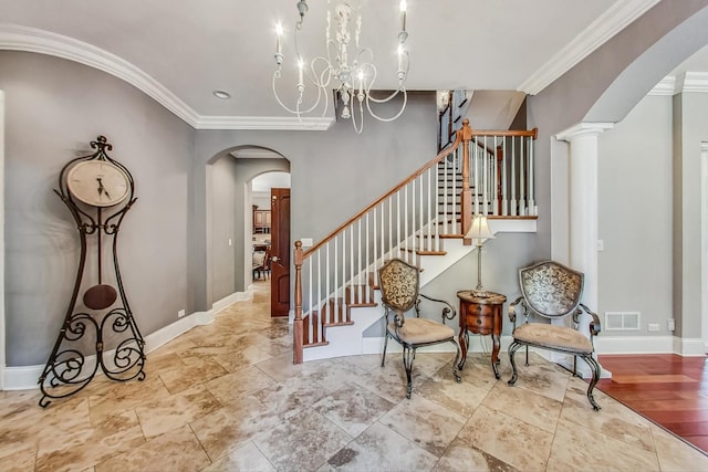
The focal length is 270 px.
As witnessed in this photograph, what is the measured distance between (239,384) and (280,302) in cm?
195

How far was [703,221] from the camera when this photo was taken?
3.02m

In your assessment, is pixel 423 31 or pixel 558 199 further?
pixel 558 199

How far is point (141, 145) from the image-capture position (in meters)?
3.03

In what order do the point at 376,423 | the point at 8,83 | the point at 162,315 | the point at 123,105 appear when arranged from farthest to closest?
the point at 162,315
the point at 123,105
the point at 8,83
the point at 376,423

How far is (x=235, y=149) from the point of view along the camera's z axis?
13.4 ft

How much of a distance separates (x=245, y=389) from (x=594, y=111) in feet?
13.2

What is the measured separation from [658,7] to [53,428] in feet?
17.0

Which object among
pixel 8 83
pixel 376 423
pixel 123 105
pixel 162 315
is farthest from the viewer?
pixel 162 315

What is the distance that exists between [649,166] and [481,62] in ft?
7.45

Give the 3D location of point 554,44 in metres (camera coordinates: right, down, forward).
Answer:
(1.85, -1.77, 2.45)

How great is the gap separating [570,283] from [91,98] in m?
4.96

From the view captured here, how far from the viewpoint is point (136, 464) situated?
1579 millimetres

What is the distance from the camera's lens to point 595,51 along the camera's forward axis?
2.35m

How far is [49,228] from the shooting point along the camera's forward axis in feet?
7.80

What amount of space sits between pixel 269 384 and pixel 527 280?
2736mm

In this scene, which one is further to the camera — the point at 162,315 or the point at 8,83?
the point at 162,315

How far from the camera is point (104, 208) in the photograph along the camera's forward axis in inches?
103

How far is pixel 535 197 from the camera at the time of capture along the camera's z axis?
3057 mm

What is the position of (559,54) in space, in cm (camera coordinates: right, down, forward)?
(199, -176, 257)

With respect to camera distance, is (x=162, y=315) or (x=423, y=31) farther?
(x=162, y=315)

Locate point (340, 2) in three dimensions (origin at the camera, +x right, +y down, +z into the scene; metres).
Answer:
(-0.10, -1.76, 2.01)

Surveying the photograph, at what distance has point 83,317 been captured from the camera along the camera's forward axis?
237 cm
